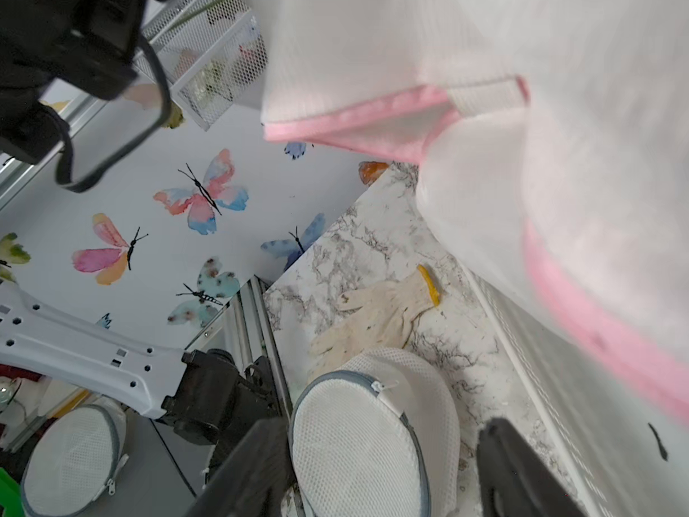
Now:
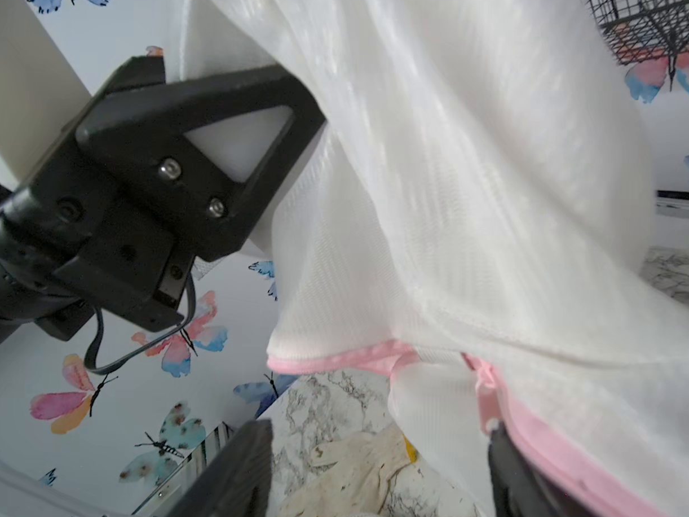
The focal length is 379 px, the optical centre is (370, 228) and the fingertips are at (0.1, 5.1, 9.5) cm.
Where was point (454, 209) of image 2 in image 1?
out of view
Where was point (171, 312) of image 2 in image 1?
[120, 67]
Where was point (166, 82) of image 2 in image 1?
out of view
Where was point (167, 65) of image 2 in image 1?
out of view
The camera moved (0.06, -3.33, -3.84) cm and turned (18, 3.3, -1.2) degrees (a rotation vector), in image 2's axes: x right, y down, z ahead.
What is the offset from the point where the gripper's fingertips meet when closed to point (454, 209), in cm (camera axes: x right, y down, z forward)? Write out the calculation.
In image 1: out of view, so can't triangulate
Estimated depth ≈ 7.5 cm
Right of the camera = (x - centre x) * depth / focal length = (454 - 370) * 7.5 / 379 = 1.7 cm
Down from the camera = (y - centre y) * depth / focal length = (209 - 228) * 7.5 / 379 = -0.4 cm
From the fingertips = (right, down, depth) - fingertips = (1.7, -0.4, 7.5) - (0.1, 5.1, 9.5) = (1.6, -5.5, -2.0) cm
Between the fingers? no
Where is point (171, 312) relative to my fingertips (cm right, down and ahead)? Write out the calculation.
In image 1: (120, 67)
Lens distortion: small, but non-square pixels can throw off triangulation
Estimated depth ≈ 13.6 cm
Right of the camera ≈ -7.2 cm
Down from the camera ≈ 2.8 cm
From the fingertips = (right, down, depth) - fingertips = (-7.2, 2.8, 13.6) - (0.1, 5.1, 9.5) = (-7.3, -2.3, 4.1) cm
Between the fingers? no
